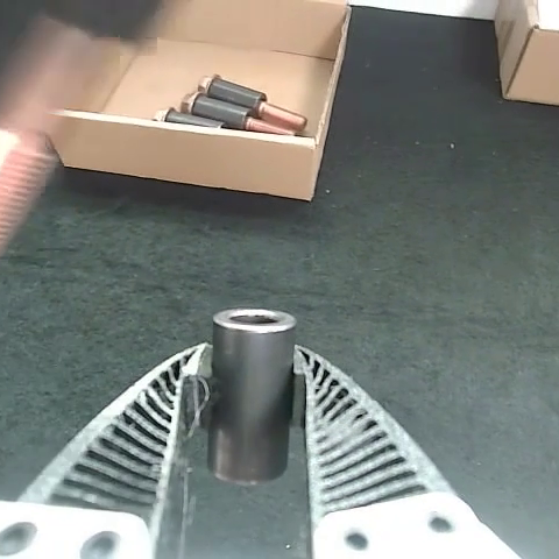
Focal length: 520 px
Prompt: Ignore everything else; how wide is the dark grey sleeve?
Response: 2.0 cm

Prompt: length the dark grey sleeve please
(A) 4.2 cm (B) 8.4 cm (C) 16.8 cm (D) 33.7 cm
Response: A

Prompt: What's the distance from my viewpoint to the dark grey sleeve?
(A) 12.0 cm (B) 2.9 cm (C) 5.9 cm
Response: A

Prompt: What's the depth to the bolts?
(A) 33.7 cm (B) 68.0 cm
Response: A

